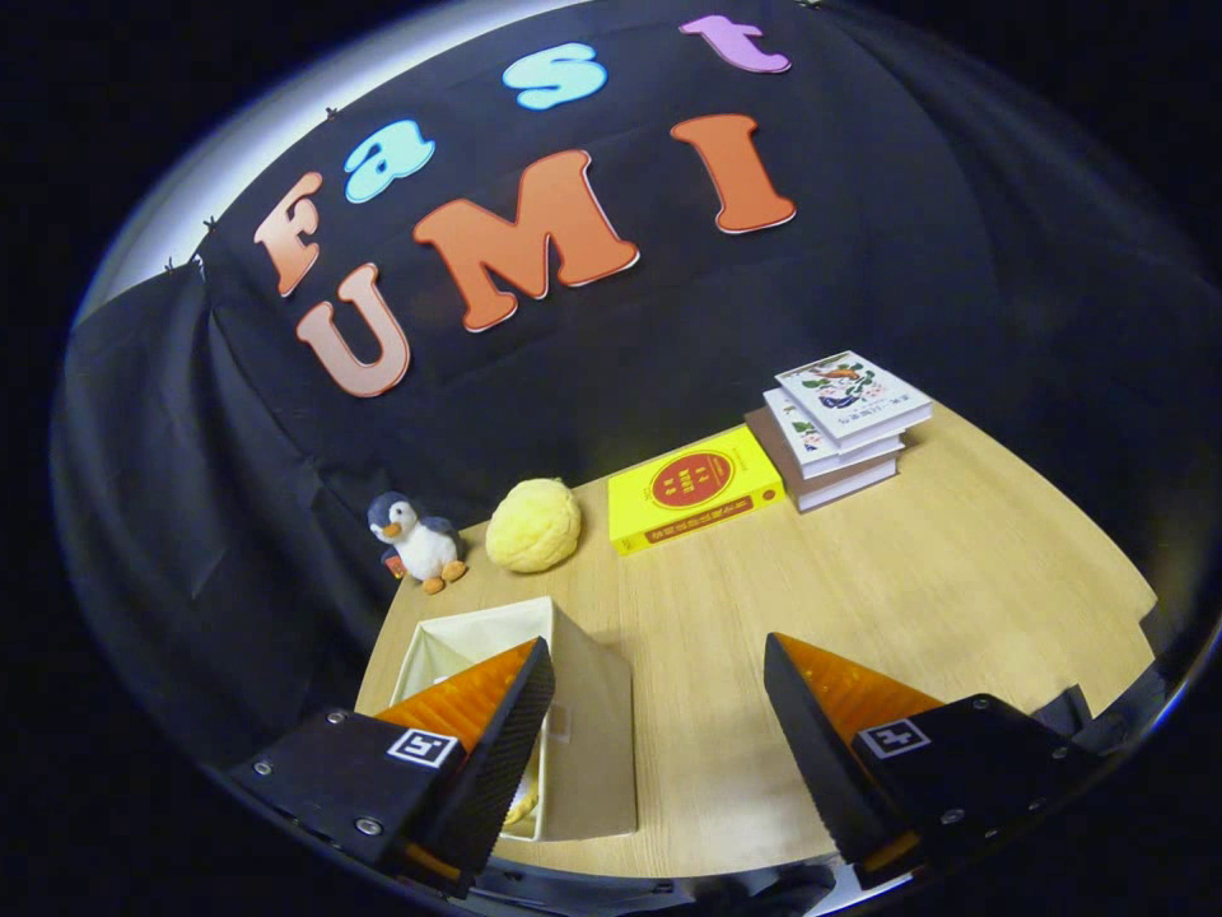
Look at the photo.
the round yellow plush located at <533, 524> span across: 15 cm
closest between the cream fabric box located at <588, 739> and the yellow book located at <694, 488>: the cream fabric box
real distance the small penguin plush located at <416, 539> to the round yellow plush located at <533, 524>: 26 cm
